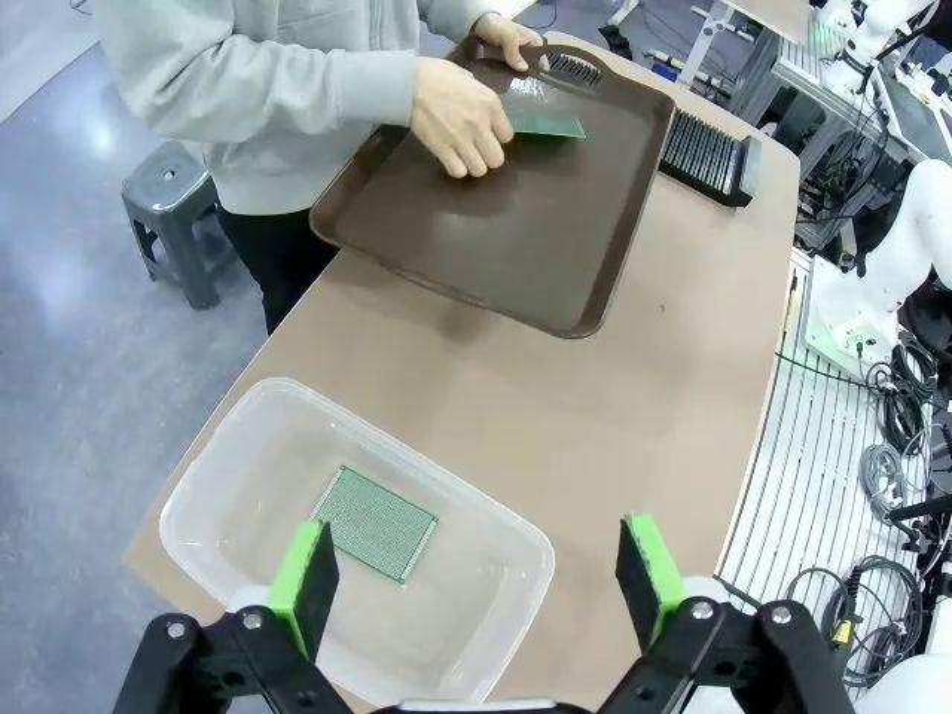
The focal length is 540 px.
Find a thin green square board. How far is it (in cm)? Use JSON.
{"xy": [378, 527], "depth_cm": 52.9}
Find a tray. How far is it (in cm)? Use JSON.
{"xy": [527, 241], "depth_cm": 51.3}
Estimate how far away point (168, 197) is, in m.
1.226
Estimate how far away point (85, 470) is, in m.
1.263
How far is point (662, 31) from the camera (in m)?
2.773
